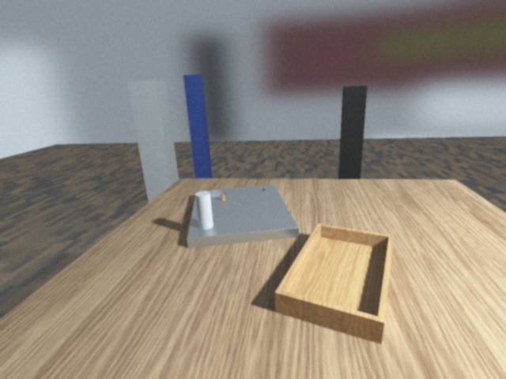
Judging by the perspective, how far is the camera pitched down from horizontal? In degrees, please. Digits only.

20

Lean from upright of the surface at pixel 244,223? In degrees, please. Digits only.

90

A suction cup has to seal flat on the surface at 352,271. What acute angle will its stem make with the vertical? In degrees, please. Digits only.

0

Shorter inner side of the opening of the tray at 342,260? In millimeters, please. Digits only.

77

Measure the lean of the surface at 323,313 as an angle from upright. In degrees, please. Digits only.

0

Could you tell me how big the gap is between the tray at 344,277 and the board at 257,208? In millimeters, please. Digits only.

23

